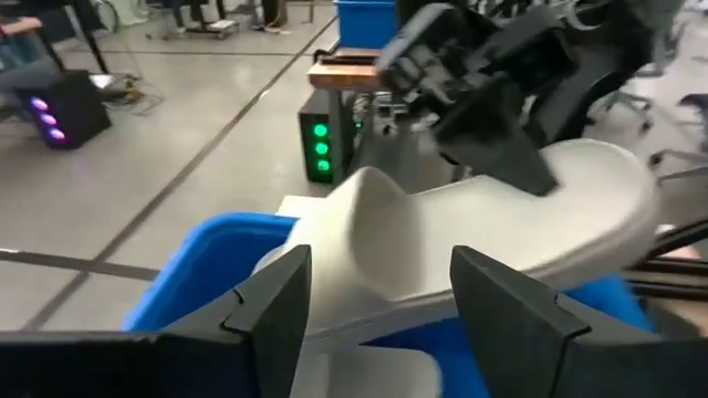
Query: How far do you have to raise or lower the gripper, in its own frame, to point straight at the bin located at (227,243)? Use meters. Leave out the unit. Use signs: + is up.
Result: -0.130
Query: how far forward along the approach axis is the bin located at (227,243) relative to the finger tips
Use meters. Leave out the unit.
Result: 0.273
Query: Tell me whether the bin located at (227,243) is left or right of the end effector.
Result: left
